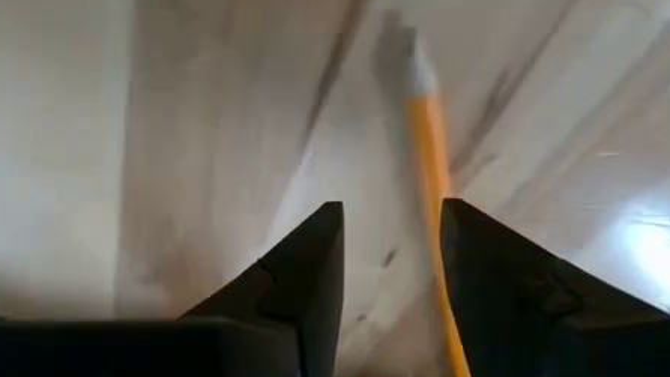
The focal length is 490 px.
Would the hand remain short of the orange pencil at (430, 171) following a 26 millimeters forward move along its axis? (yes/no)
no

